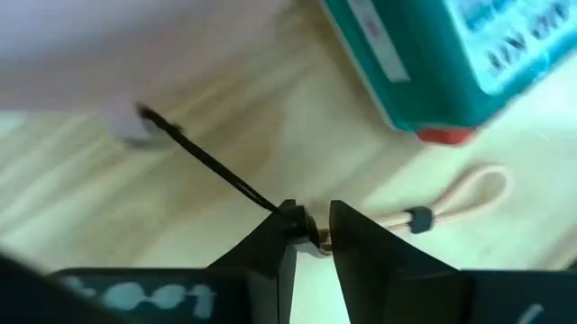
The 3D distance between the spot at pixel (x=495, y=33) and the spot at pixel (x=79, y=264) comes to 15.2 cm.
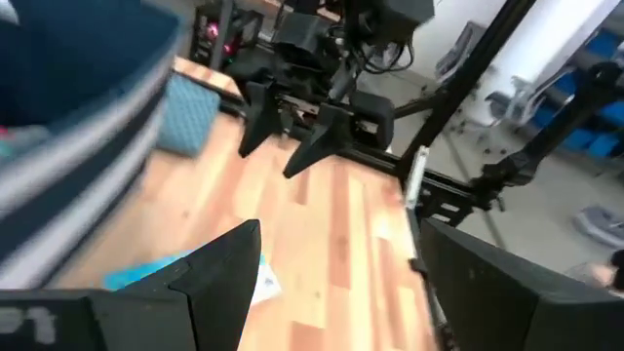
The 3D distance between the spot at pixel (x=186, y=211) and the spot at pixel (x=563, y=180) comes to 526.5 cm.
